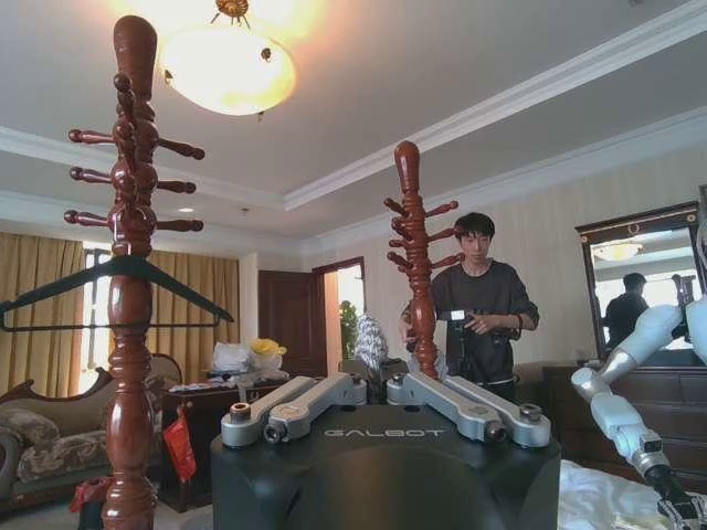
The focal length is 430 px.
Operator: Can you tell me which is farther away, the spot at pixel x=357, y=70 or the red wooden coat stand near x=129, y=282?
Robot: the spot at pixel x=357, y=70
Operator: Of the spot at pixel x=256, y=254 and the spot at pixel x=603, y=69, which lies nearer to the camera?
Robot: the spot at pixel x=603, y=69
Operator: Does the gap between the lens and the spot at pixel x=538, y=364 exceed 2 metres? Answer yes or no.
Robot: yes
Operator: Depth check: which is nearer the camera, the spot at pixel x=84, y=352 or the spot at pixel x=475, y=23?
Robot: the spot at pixel x=475, y=23
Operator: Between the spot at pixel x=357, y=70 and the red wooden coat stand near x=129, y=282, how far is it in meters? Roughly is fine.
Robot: 2.1 metres
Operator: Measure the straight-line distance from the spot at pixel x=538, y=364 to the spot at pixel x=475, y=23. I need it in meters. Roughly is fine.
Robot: 2.3 metres
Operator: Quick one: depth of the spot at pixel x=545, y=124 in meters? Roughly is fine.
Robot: 2.9 metres
